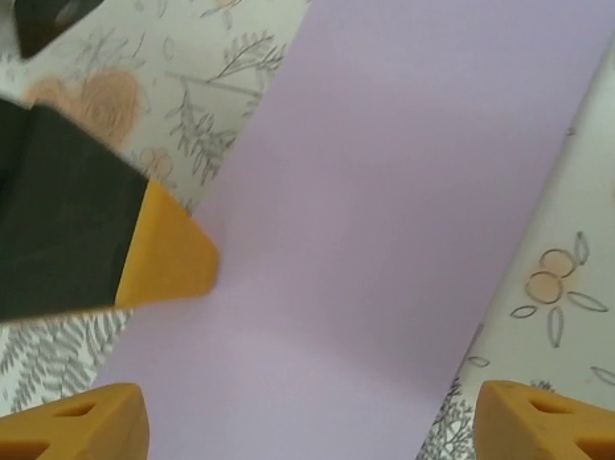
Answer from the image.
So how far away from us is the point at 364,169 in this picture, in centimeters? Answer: I'd say 18 cm.
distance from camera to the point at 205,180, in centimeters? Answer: 21 cm or so.
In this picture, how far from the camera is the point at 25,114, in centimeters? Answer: It's 14 cm away.
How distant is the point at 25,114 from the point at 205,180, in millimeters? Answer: Close to 79 mm.
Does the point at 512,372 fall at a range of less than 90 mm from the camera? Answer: No
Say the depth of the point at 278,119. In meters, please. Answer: Somewhere near 0.20 m.
